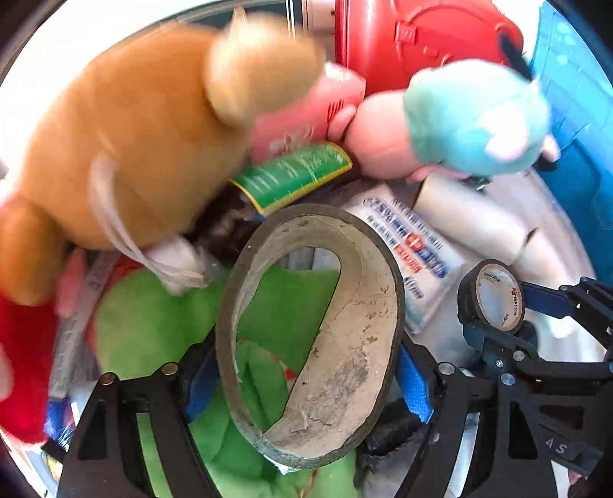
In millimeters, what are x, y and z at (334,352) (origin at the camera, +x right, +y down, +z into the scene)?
(13, 42, 101)

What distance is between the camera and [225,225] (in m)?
0.101

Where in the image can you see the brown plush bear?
(127,146)

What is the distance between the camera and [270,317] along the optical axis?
115 millimetres

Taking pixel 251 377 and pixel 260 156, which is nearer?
pixel 251 377

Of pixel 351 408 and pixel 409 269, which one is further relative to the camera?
pixel 409 269

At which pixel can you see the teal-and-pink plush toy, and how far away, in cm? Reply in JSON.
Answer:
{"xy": [471, 119], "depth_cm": 8.2}

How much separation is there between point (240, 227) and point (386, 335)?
8.0cm

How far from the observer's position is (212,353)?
0.272ft

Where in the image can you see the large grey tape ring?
[310,333]

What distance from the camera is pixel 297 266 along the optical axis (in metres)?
0.152

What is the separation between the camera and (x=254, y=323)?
0.112 meters

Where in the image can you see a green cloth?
(153, 326)

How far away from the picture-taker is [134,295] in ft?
0.334

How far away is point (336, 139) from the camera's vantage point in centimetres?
15.1

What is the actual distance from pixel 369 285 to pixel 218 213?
0.247ft

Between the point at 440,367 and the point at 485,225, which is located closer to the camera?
the point at 440,367

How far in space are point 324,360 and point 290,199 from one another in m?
0.081

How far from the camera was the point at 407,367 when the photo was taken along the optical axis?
0.081 m

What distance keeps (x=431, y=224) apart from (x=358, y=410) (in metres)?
0.127

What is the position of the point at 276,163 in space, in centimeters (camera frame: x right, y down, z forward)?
(-1.6, -5.2, 12.1)
